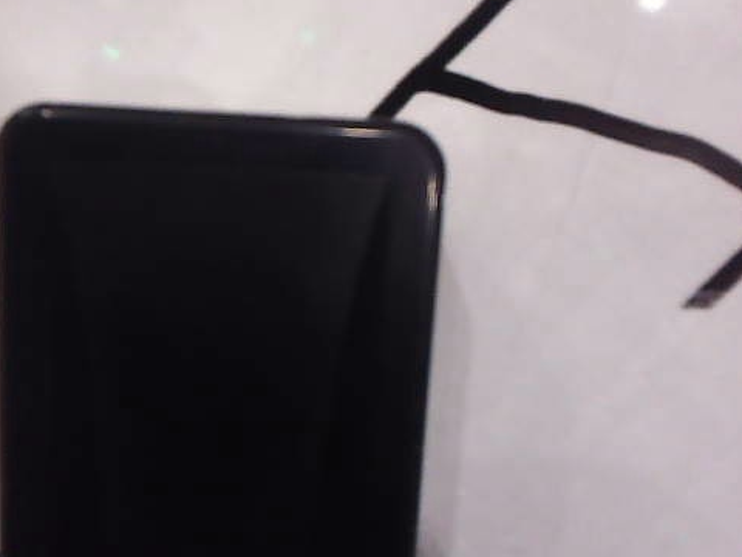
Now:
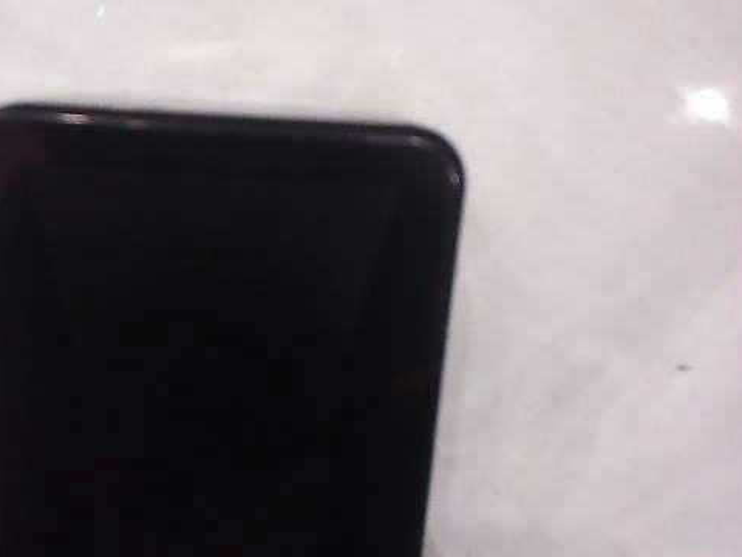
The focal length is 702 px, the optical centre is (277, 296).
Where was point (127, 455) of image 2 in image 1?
moved
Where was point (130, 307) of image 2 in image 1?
moved
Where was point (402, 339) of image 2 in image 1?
moved
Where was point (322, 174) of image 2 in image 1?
moved
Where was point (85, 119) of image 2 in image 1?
moved
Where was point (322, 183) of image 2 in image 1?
moved
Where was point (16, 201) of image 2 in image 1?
moved
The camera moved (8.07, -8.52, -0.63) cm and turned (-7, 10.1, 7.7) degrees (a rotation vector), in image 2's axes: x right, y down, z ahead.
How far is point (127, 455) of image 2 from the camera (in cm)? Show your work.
Match in image 1: it moved, so can't triangulate
Depth by eye ≈ 8.3 cm
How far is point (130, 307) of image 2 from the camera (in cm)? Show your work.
Match in image 1: it moved, so can't triangulate
Depth by eye ≈ 7.9 cm
